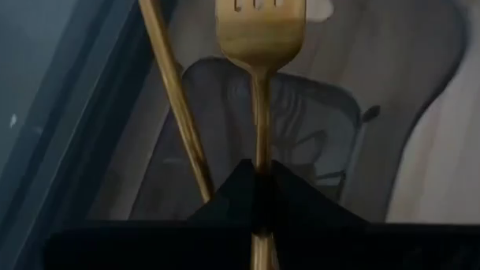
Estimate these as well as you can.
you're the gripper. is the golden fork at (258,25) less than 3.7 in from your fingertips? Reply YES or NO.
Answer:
YES
